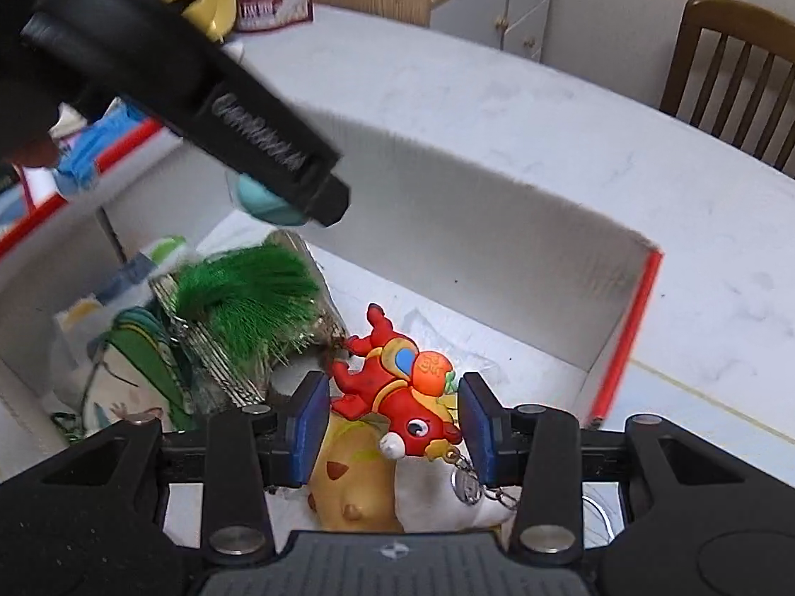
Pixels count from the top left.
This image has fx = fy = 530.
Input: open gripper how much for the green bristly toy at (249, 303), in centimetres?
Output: Approx. 6.2 cm
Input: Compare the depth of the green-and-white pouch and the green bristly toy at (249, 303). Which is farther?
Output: The green bristly toy
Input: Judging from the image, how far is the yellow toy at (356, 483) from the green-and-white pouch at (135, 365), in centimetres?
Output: Approx. 10.8 cm
